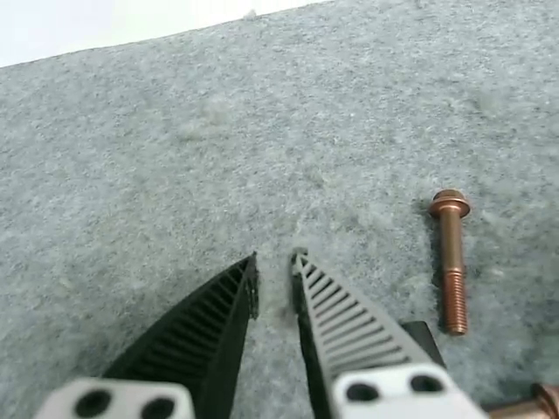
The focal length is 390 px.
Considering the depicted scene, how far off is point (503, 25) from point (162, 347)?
0.35 metres

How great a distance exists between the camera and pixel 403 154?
24.4 centimetres

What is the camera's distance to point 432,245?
201mm

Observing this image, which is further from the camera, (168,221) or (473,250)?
(168,221)

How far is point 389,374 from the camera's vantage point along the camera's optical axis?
2.87 inches

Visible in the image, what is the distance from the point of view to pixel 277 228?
225mm

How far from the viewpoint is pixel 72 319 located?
211mm

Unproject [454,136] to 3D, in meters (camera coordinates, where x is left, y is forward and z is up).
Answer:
(-0.108, 0.246, 0.046)

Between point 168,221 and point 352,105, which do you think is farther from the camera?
point 352,105

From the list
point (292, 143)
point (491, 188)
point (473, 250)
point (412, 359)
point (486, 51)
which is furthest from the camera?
point (486, 51)

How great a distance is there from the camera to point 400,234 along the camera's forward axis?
208 millimetres

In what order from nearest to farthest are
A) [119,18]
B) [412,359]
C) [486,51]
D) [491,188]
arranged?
[412,359] < [491,188] < [486,51] < [119,18]

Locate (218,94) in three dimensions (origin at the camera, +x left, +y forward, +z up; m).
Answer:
(0.050, 0.319, 0.094)

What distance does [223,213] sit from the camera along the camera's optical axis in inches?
9.40

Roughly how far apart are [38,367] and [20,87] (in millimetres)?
301

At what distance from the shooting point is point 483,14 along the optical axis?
1.069 ft

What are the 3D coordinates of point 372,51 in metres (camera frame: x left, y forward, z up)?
(-0.075, 0.320, 0.129)

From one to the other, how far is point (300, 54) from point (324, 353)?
0.983 ft

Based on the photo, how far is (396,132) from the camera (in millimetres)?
257

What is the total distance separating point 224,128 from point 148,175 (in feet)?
0.21

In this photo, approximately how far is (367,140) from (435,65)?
0.09m

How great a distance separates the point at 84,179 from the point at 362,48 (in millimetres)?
239

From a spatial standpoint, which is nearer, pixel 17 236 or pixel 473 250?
pixel 473 250
